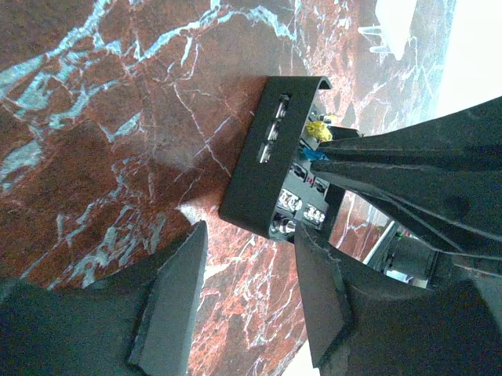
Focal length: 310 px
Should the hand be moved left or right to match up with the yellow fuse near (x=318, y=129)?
Right
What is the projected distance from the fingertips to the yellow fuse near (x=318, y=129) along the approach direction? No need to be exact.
5 centimeters
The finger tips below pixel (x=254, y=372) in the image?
No
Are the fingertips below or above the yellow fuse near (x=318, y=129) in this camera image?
Below
